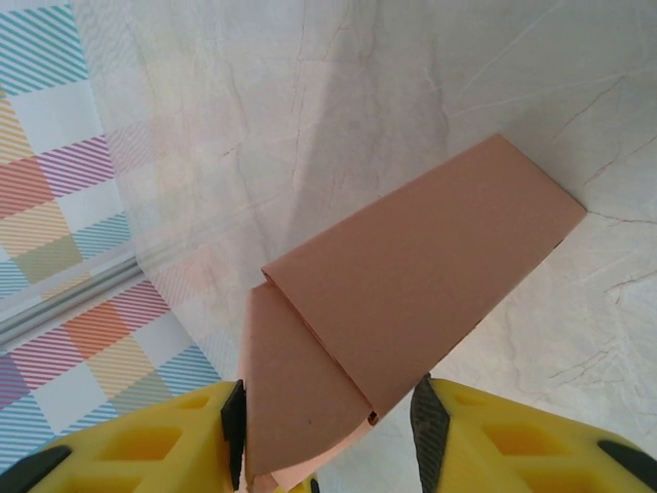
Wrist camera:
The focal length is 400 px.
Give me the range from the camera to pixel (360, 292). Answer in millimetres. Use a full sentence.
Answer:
Looking through the camera, pixel (360, 292) is about 98mm away.
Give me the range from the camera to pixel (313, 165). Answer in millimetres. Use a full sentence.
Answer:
Looking through the camera, pixel (313, 165) is about 224mm away.
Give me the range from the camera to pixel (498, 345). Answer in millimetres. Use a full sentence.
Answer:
Looking through the camera, pixel (498, 345) is about 185mm away.
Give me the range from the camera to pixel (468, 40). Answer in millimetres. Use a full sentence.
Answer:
Looking through the camera, pixel (468, 40) is about 131mm away.
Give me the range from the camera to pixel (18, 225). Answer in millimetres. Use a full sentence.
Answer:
Looking through the camera, pixel (18, 225) is about 570mm away.
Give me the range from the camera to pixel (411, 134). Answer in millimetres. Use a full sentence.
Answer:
Looking through the camera, pixel (411, 134) is about 166mm away.
